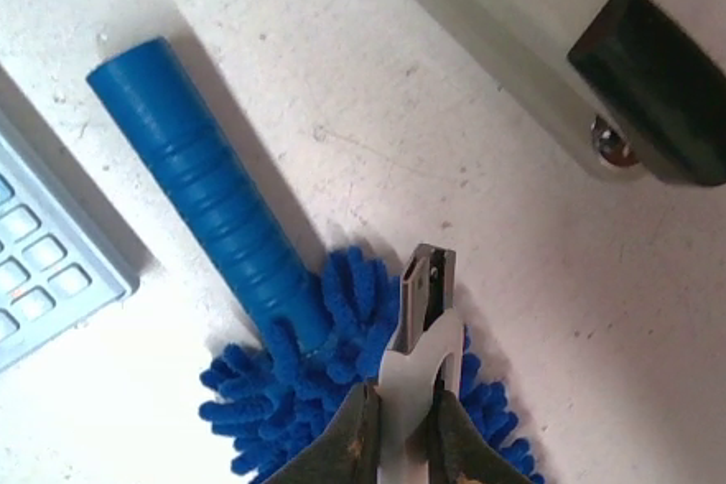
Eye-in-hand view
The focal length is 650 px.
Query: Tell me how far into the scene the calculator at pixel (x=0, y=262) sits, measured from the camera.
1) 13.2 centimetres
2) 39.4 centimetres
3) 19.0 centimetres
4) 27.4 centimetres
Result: 3)
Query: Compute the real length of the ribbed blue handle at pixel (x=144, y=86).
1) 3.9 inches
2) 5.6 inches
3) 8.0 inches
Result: 1)
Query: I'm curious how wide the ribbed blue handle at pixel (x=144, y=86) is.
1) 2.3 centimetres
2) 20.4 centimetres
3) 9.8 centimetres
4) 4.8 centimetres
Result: 1)
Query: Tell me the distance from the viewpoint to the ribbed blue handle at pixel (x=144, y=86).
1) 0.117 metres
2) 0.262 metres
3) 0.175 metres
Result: 3)
